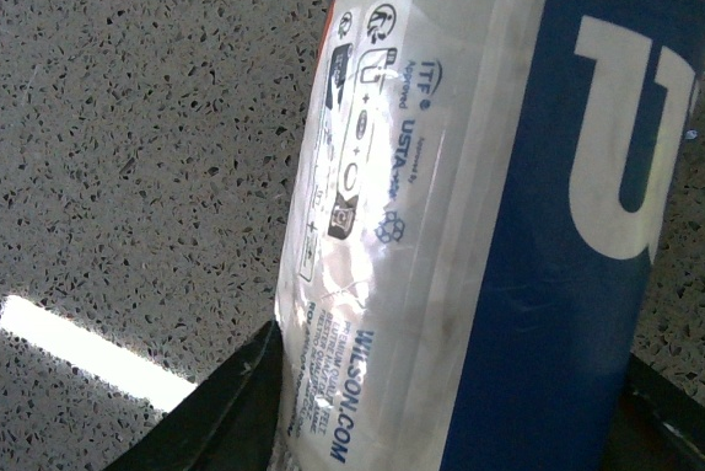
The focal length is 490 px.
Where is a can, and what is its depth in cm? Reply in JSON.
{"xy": [505, 90], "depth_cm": 6.8}
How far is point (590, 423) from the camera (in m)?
0.075
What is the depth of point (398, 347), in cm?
6.7
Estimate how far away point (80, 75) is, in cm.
16.2
